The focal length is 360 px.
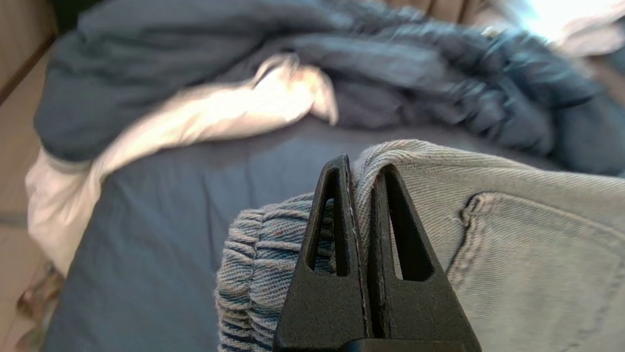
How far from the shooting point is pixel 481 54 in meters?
1.176

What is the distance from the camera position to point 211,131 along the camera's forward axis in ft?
2.544

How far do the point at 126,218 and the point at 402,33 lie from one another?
101.2cm

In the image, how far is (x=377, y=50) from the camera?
1.054 metres

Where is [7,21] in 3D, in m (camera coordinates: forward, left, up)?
(1.502, 1.237, 0.626)

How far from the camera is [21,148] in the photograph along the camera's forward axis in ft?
4.583

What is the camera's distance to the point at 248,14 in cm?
85.1

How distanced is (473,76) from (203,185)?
0.963 metres

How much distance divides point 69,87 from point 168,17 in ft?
0.778

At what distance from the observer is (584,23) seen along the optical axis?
1677mm

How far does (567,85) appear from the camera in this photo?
1.045 meters

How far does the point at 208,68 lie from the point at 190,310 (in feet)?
1.722

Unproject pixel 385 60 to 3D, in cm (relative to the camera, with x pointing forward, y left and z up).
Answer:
(103.7, -21.4, 33.5)

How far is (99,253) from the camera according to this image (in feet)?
1.812

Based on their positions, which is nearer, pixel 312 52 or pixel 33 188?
pixel 33 188

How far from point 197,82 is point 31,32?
138.7 centimetres

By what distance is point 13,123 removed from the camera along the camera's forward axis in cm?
146.8

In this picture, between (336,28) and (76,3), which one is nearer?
(336,28)

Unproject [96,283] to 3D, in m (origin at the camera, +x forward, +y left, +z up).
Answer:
(0.514, 0.305, -0.152)

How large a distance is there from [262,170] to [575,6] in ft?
6.002

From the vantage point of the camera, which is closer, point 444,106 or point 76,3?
point 444,106

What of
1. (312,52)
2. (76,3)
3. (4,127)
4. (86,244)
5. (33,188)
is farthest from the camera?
(76,3)

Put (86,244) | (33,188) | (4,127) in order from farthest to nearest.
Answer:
(4,127), (33,188), (86,244)
